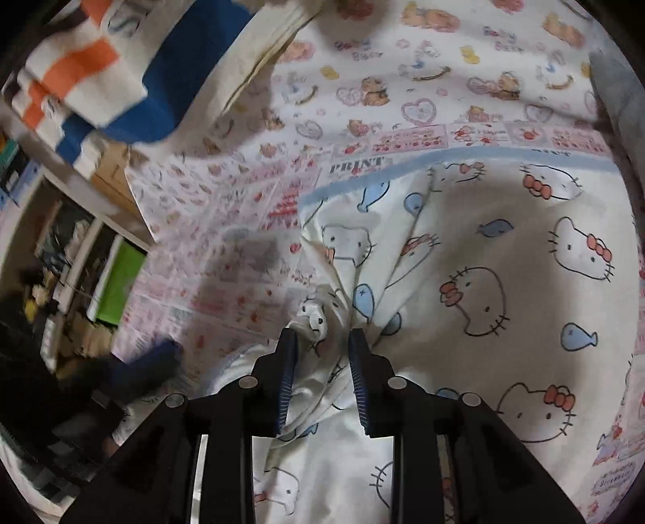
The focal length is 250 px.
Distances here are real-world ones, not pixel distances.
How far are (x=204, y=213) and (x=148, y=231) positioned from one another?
1095 mm

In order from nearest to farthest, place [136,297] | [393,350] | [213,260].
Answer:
[393,350]
[213,260]
[136,297]

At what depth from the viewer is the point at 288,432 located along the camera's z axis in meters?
0.120

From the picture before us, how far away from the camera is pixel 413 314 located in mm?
130

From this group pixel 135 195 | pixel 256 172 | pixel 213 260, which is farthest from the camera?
pixel 135 195

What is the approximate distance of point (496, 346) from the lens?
9.9 centimetres

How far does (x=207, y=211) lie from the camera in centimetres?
32.6

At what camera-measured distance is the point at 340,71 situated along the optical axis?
17.6cm

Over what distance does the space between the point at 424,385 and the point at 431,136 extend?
7.84 inches

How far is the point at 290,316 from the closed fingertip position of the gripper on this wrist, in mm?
47

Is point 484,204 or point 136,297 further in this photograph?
point 136,297

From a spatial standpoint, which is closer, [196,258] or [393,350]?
[393,350]

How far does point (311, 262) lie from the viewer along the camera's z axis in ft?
0.599

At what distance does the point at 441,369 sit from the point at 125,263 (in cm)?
136.3

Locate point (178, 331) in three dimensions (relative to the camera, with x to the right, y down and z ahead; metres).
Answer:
(-0.156, 0.066, 0.232)

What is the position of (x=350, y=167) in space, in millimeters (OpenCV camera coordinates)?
(25, -95, 214)

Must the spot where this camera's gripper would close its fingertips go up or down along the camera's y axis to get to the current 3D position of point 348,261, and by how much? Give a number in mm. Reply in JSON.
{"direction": "up", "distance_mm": 43}

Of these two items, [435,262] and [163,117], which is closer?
[435,262]

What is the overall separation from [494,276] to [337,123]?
0.738 ft

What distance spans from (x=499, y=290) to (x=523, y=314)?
0.064ft

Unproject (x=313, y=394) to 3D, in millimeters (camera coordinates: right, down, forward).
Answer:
(-5, 62, 115)

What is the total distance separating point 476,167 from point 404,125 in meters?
0.106

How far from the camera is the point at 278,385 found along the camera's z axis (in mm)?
81

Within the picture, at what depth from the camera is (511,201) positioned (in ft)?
0.410

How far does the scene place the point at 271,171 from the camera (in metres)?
0.277

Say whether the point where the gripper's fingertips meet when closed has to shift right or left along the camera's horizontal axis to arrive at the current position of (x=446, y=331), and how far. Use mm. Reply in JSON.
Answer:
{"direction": "right", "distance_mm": 65}

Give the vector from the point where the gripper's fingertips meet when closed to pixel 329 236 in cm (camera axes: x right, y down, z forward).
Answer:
(0.4, -6.2, 5.6)
